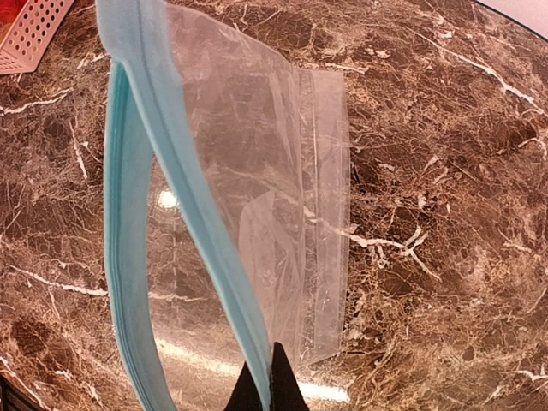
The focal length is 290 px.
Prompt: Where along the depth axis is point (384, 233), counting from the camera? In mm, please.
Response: Roughly 250 mm.

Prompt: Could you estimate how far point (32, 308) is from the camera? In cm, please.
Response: Roughly 26.7 cm.

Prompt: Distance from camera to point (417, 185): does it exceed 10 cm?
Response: Yes.

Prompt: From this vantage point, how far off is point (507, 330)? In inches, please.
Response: Roughly 8.7 in.

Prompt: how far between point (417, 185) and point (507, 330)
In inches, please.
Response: Roughly 7.7 in.

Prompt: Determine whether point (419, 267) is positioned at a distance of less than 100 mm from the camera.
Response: No.

